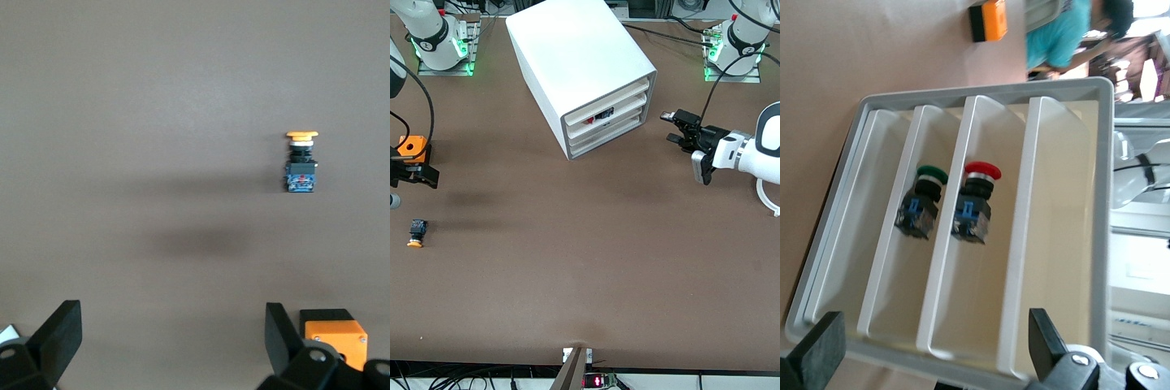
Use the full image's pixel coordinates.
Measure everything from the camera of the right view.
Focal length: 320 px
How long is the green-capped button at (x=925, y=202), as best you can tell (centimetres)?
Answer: ~8.0 cm.
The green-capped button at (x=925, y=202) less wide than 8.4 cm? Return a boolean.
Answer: True
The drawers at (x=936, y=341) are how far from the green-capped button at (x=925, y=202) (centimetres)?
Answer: ~13.5 cm.
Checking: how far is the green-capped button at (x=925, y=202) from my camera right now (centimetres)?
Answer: ~33.3 cm.
